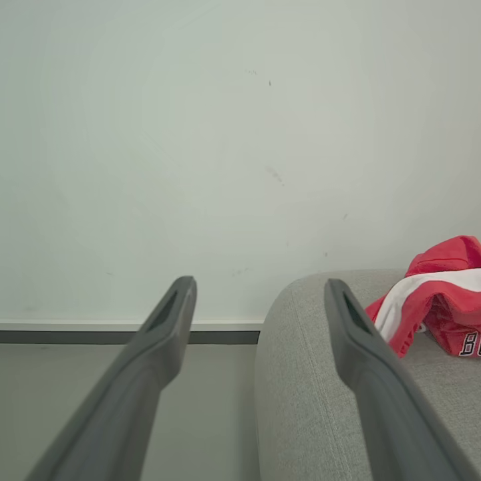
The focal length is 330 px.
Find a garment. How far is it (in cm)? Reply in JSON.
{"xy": [476, 301], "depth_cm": 27.6}
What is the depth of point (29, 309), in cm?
76.3
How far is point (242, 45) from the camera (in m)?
0.56
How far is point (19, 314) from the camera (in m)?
0.77
